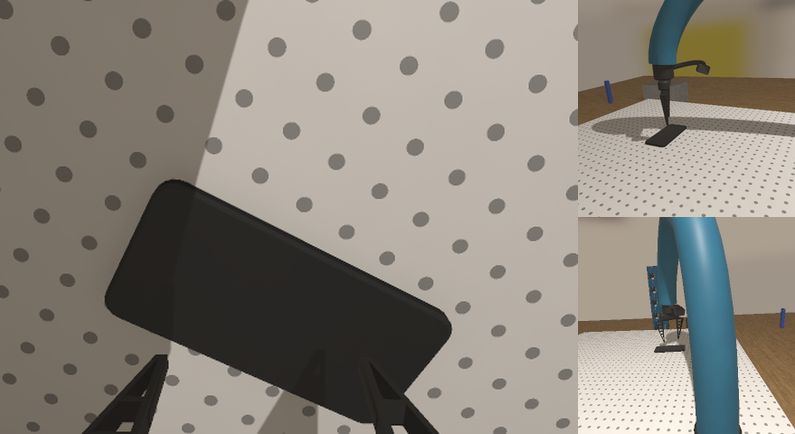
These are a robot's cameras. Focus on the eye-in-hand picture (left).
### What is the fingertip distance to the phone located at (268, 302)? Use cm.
3.8 cm

